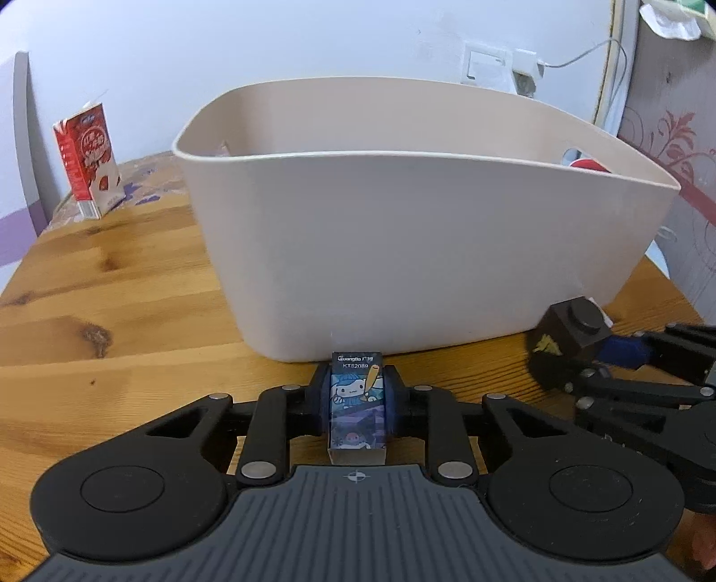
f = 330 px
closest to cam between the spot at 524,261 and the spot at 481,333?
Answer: spot at 524,261
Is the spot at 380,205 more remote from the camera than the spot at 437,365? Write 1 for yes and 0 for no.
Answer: 0
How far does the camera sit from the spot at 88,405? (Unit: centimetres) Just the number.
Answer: 14.4
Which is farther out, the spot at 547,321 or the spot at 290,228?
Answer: spot at 547,321
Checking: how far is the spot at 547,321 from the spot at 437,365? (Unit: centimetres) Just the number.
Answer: 6.7
